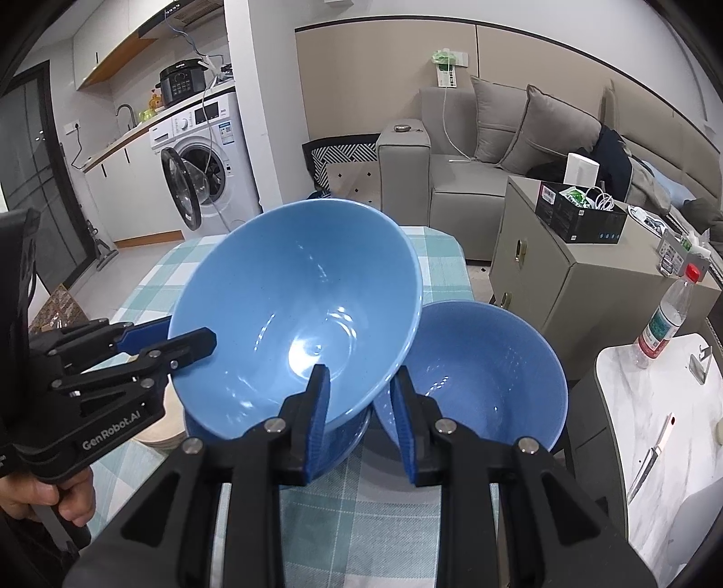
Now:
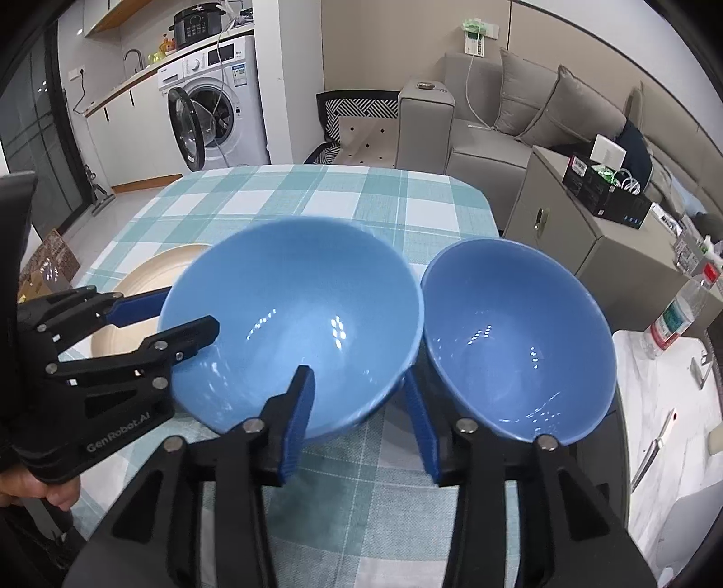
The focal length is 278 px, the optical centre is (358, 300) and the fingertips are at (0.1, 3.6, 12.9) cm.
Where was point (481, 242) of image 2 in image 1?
[448, 305]
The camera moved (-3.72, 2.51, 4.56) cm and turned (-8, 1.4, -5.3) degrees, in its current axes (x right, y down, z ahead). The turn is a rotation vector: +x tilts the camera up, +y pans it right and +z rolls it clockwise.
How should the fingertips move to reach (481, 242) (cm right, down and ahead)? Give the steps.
In image 1: (448, 305)
Lens distortion: too large to triangulate
Estimated depth: about 20.9 cm
Right of the camera: about 10.1 cm
Down from the camera: about -4.8 cm
From the fingertips = (right, down, depth) - fingertips = (10.1, -4.8, 20.9) - (0.1, 3.6, 12.9) = (10.0, -8.4, 8.0) cm
If I closed now, would that point be between the fingertips? no
